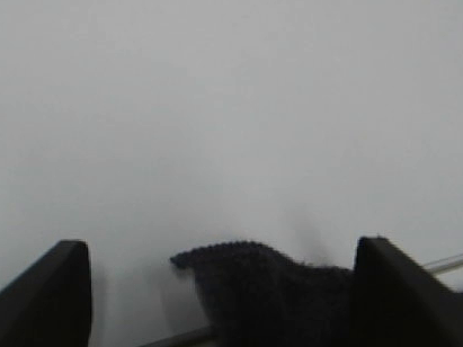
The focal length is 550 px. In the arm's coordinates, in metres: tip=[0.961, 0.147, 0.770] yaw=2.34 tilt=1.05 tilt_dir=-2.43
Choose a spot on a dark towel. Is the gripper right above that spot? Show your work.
Dark towel: pixel (276, 310)
Where the gripper would land: (203, 336)
Error right in the image: about 0.019 m
Error up in the image: about 0.005 m
Image right, in the arm's axes = (cos(yaw), sin(yaw)) = (cos(2.34), sin(2.34)) = (-0.696, 0.718)
Image up, in the arm's axes = (-sin(yaw), cos(yaw)) = (-0.718, -0.696)
Move = error right * image right + error up * image up = 0.019 * (-0.696, 0.718) + 0.005 * (-0.718, -0.696) = (-0.017, 0.010) m
Goal = tip + move = (0.961, 0.147) + (-0.017, 0.010) = (0.944, 0.157) m
Distance to move = sqrt((-0.017)^2 + 0.010^2) = 0.01972 m
Lined up (within 0.02 m)? 0.01972 < 0.02, so yes
